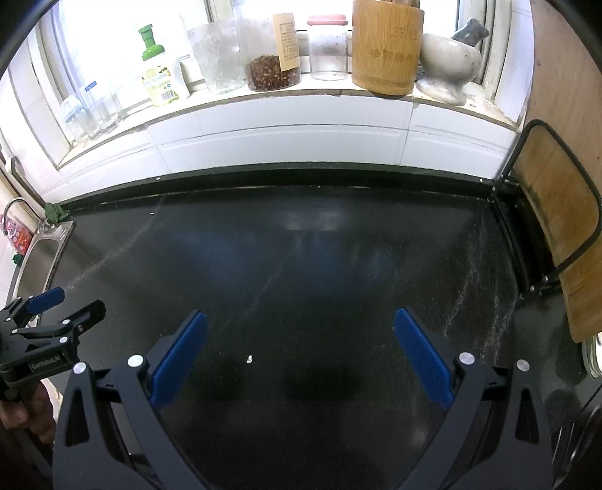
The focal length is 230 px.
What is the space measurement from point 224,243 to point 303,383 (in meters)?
0.236

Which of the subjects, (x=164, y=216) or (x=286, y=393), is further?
(x=164, y=216)

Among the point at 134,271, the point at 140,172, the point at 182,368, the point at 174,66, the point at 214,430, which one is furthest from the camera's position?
the point at 140,172

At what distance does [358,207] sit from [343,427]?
1.060 ft

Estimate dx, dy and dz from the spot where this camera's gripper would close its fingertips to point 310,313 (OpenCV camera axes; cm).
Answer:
(0.9, 4.7, 15.7)

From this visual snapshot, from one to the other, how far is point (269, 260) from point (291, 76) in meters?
0.271

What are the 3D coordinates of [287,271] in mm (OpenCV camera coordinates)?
(-21, 33, 320)

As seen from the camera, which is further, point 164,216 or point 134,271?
point 164,216

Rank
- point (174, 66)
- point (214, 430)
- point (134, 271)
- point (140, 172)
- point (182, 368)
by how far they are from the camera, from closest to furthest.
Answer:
point (182, 368)
point (214, 430)
point (174, 66)
point (134, 271)
point (140, 172)

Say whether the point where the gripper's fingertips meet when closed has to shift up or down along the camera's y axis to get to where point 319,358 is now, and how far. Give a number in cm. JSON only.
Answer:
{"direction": "down", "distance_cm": 9.6}

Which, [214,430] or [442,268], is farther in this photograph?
[442,268]

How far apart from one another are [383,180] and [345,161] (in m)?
0.075

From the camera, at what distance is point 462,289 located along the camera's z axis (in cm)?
28.0

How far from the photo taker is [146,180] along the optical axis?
0.414 meters

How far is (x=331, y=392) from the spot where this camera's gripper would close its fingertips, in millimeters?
170

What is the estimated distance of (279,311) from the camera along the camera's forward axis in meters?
0.290

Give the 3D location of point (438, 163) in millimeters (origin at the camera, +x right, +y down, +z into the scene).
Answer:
(240, -148, 343)

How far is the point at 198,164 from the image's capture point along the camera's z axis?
38.8cm

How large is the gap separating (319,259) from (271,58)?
298 mm

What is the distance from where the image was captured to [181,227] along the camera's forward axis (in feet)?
1.252

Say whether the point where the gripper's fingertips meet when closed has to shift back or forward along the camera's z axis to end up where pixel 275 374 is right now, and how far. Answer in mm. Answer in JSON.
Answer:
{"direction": "forward", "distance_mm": 118}

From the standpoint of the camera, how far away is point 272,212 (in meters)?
0.380

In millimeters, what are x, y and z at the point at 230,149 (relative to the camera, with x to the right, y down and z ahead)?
(-124, -167, 362)

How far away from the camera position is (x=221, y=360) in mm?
259

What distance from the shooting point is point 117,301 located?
1.014ft

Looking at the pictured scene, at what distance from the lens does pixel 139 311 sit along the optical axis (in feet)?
0.980

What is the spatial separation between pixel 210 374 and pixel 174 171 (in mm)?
382
